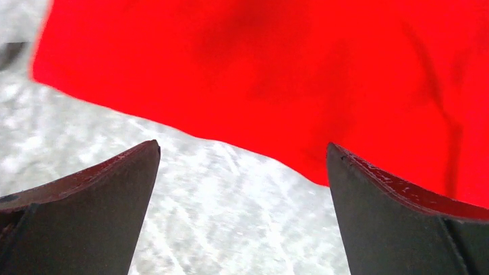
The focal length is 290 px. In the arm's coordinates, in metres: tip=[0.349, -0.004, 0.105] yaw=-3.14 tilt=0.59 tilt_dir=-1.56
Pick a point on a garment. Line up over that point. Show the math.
Garment: at (280, 52)
Spot straight below the gripper: (247, 103)
Gap right in the picture ≈ 0.026 m
Gap up in the picture ≈ 0.041 m
Picture right, in the arm's axes = (cos(yaw), sin(yaw)) = (cos(-3.14), sin(-3.14)) = (-1.000, -0.002)
Picture up, in the arm's axes = (-sin(yaw), cos(yaw)) = (0.002, -1.000)
Move = gap right × picture right + gap up × picture up = 0.026 × (-1.000, -0.002) + 0.041 × (0.002, -1.000) = (-0.026, -0.041) m
Target = tip + move = (0.349, -0.004) + (-0.026, -0.041) = (0.323, -0.045) m
Length of the move = √((-0.026)² + (-0.041)²) = 0.049 m
Lined up before the move (within 0.02 m)? 0.049 ≥ 0.02, so no
